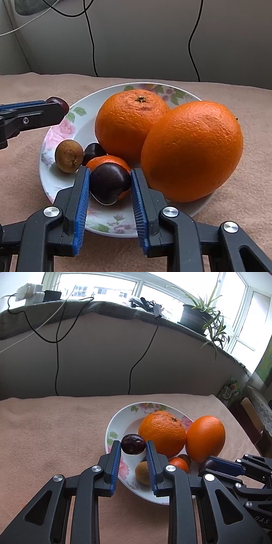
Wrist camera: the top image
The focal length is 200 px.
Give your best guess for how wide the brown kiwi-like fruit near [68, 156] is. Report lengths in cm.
Roughly 2.6 cm.
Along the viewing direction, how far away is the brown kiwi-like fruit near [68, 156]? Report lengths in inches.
I'd say 6.9 in.
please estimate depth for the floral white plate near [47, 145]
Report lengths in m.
The floral white plate near [47, 145] sits about 0.203 m away.
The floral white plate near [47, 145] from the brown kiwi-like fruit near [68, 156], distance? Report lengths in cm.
Around 4.0 cm, point to point.
